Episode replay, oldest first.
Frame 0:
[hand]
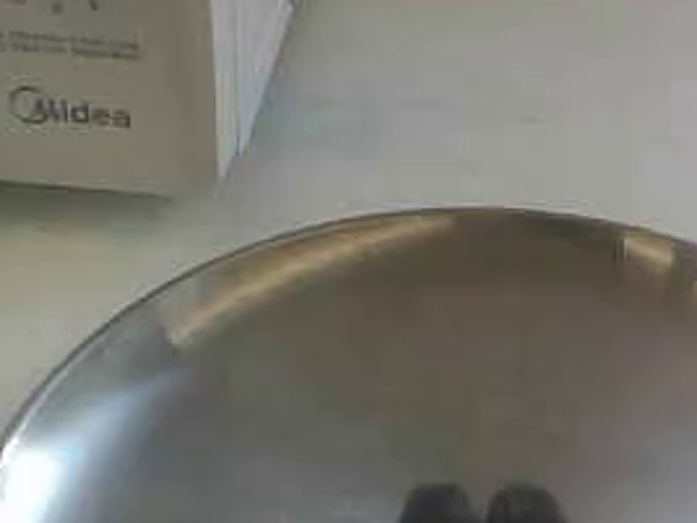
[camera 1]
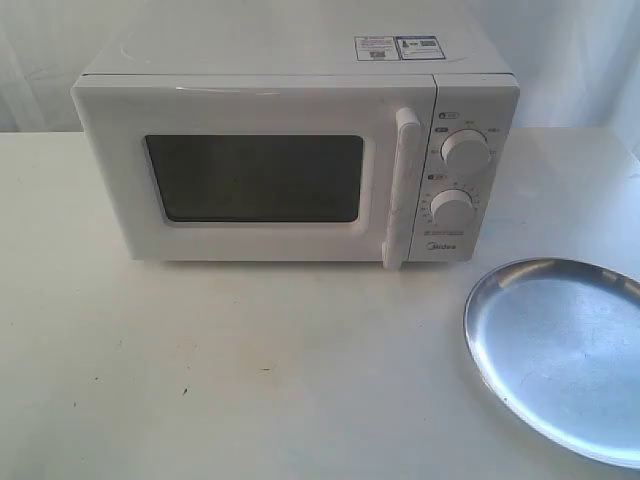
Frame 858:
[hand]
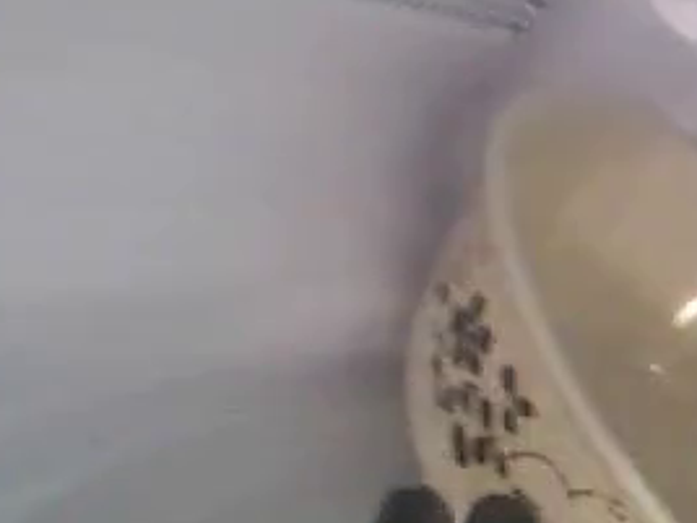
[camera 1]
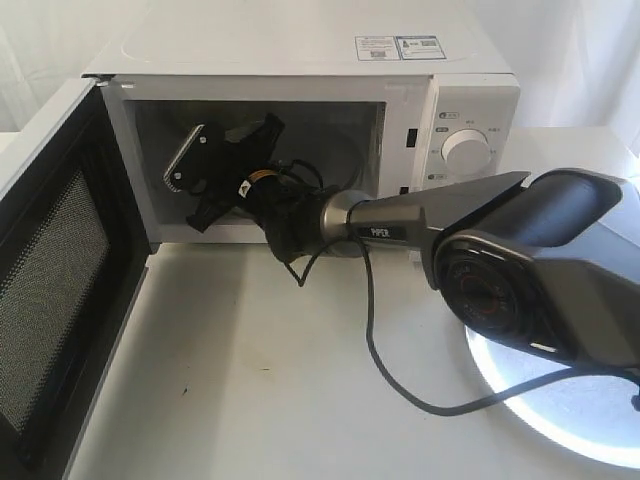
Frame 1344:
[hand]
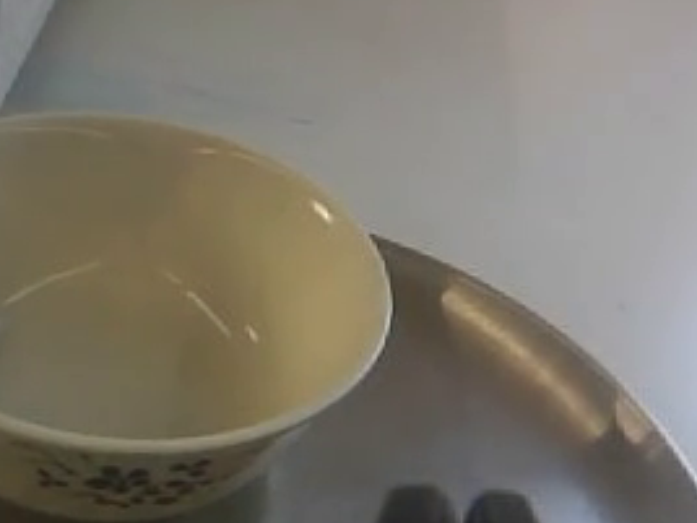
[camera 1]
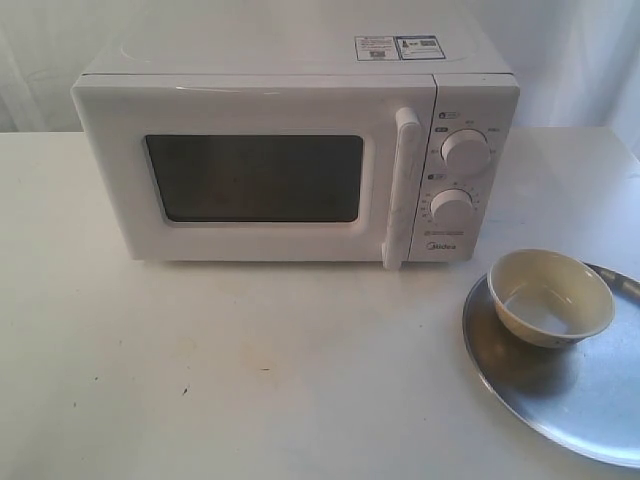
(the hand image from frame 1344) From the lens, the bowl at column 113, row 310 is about 14.2 in away.
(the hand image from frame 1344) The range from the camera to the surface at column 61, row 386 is 13.3 in.
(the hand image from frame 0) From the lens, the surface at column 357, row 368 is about 14.3 in away.
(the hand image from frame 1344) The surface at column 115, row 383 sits 13.5 in from the camera.
